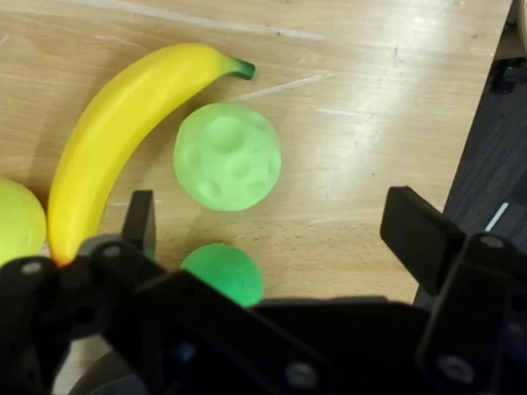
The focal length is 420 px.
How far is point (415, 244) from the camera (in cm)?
13.7
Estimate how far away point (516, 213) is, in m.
1.22
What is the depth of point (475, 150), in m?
1.15
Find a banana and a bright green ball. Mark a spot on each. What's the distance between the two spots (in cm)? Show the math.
Banana: pixel (163, 80), depth ≈ 23.3 cm
Bright green ball: pixel (228, 160), depth ≈ 24.1 cm
Offset across the image ≈ 5.8 cm
Depth offset = 24.1 − 23.3 = 0.8 cm
Distance = √(offset across the image² + depth offset²) = √(5.8² + 0.8²) = 5.9 cm
